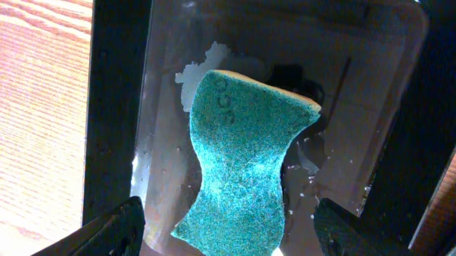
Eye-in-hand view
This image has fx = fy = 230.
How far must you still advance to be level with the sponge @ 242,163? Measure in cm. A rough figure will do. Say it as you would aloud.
four centimetres

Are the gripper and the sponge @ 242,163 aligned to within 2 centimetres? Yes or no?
yes

